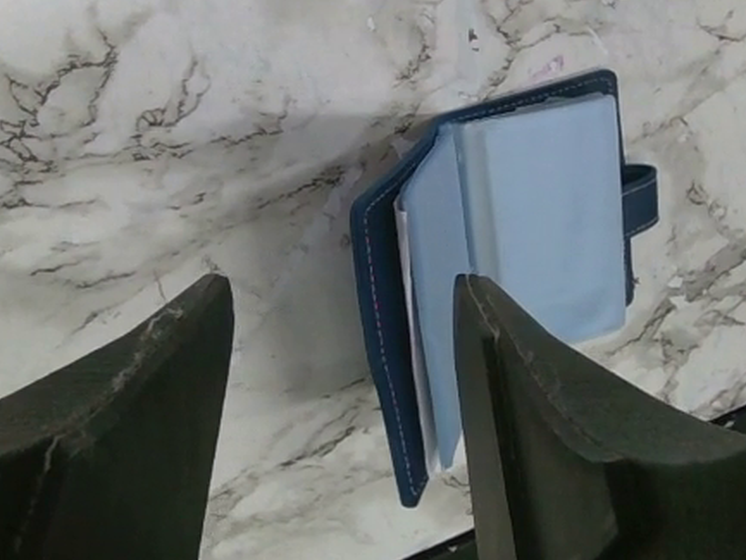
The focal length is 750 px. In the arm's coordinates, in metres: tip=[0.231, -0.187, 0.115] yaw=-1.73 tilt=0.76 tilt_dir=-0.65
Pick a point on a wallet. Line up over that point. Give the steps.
Wallet: at (490, 197)
Where the gripper would land: (226, 190)
Offset right in the picture: about 0.092 m
Offset up in the picture: about -0.009 m
Picture right, in the arm's axes = (cos(yaw), sin(yaw)) = (cos(-1.73), sin(-1.73)) = (-0.159, -0.987)
Picture up, in the arm's axes = (-sin(yaw), cos(yaw)) = (0.987, -0.159)
Move = offset right * picture right + offset up * picture up = 0.092 * (-0.159, -0.987) + (-0.009) * (0.987, -0.159) = (-0.024, -0.089) m
Target = tip + move = (0.231, -0.187) + (-0.024, -0.089) = (0.207, -0.276) m
Distance to move = sqrt((-0.024)^2 + (-0.089)^2) = 0.092 m
Lined up to begin with (within 0.02 m)? 0.092 >= 0.02, so no
